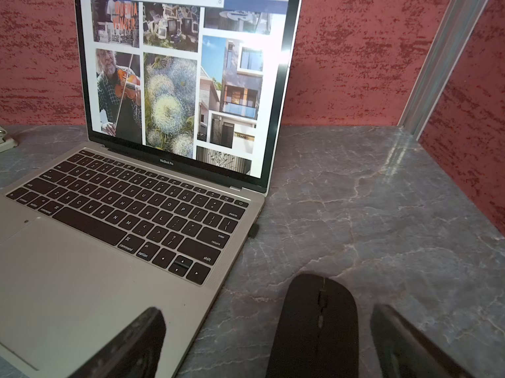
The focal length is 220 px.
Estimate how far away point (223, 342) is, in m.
0.172
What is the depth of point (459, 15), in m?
0.332
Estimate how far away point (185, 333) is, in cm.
16.8
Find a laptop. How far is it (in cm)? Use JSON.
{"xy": [116, 233], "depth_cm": 23.1}
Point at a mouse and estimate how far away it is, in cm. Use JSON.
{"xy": [313, 358], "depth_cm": 15.1}
